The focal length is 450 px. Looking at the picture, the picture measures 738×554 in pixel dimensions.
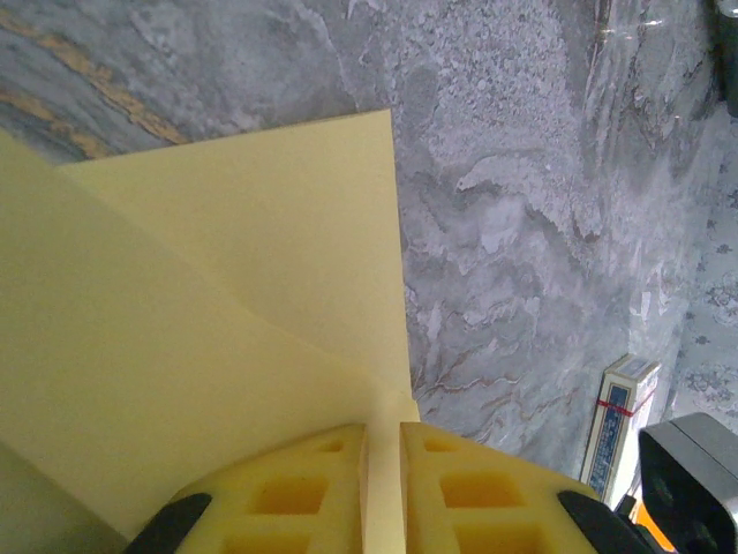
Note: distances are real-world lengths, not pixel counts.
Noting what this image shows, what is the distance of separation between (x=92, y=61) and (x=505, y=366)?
13.6cm

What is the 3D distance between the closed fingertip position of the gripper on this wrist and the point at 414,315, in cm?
3.0

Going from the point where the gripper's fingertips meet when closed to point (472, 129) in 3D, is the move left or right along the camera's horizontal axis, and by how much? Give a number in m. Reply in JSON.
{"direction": "right", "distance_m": 0.022}

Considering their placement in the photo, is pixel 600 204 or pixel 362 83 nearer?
pixel 362 83

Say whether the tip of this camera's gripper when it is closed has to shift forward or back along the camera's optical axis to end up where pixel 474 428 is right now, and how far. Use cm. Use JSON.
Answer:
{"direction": "forward", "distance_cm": 4.9}

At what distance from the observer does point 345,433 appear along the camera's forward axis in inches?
3.26

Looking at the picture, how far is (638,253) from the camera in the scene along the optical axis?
25.8cm

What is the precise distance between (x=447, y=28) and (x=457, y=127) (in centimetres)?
2.0

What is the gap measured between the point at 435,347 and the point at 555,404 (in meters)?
0.115

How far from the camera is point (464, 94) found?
0.330ft

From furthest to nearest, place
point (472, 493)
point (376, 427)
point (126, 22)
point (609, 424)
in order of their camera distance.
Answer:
point (609, 424)
point (376, 427)
point (472, 493)
point (126, 22)

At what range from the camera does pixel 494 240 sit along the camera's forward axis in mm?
126

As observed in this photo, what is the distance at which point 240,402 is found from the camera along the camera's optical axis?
69 mm

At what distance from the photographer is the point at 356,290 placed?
0.084 m

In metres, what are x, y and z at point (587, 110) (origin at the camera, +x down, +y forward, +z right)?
(-0.058, 0.157, 0.074)

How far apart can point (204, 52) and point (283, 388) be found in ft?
0.166

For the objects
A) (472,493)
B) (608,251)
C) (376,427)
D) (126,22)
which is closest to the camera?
(126,22)

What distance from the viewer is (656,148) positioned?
0.240 meters

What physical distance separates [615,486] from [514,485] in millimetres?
246

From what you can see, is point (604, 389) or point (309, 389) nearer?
point (309, 389)

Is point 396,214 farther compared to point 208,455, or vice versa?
point 396,214

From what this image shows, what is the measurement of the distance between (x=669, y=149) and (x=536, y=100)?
189mm

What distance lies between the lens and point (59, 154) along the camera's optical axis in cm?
4.8

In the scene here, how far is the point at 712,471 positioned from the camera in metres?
0.139

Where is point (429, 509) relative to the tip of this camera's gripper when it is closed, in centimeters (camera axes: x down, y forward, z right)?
(-0.5, -3.4, 0.6)

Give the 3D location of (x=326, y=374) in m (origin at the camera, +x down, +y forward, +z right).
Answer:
(0.017, 0.082, -0.009)

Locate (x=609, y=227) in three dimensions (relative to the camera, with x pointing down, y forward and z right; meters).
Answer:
(-0.023, 0.205, 0.107)
